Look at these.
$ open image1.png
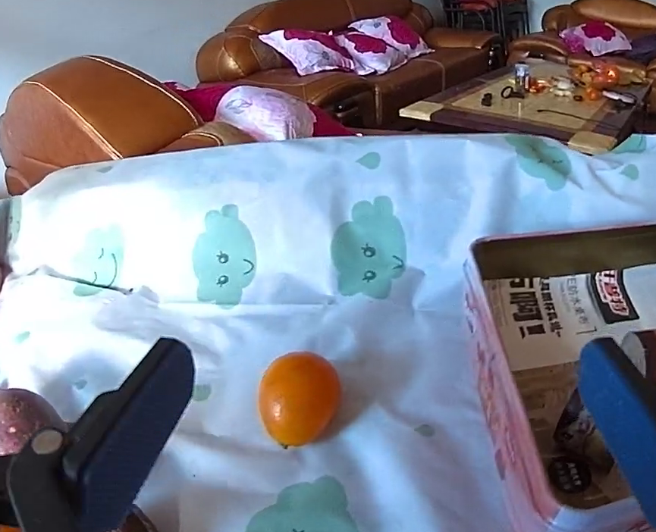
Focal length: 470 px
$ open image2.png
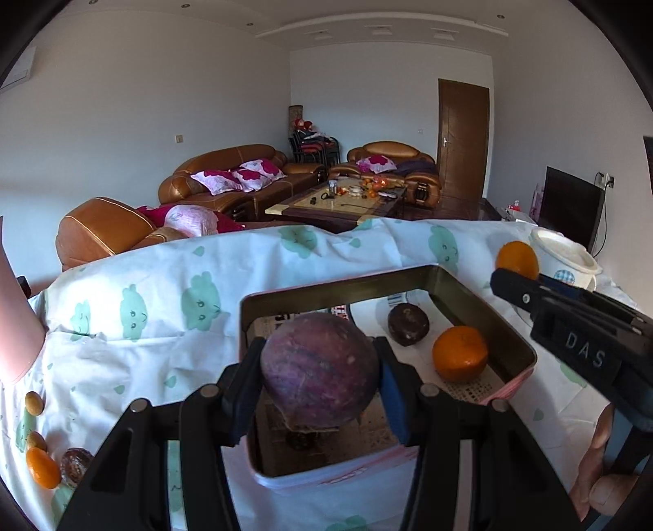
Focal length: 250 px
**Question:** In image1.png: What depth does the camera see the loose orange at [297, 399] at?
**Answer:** Somewhere near 181 mm.

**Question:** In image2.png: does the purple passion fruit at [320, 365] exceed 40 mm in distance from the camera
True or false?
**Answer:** True.

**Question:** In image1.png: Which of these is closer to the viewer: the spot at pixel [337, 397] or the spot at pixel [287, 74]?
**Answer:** The spot at pixel [337, 397] is the nearer one.

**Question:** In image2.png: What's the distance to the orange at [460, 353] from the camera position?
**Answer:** Depth: 155 mm.

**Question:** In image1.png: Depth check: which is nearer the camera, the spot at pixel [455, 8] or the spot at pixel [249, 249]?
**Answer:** It looks like the spot at pixel [249, 249] is nearer.

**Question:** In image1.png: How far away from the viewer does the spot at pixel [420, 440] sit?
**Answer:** The camera is 181 mm from the spot at pixel [420, 440].

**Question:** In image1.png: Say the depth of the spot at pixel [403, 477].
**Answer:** Estimated at 167 mm.

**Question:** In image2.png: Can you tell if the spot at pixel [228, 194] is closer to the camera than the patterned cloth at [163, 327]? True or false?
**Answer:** False.

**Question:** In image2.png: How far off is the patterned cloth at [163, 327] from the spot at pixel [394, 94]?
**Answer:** Around 4447 mm.

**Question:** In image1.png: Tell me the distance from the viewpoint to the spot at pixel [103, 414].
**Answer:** Roughly 77 mm from the viewpoint.

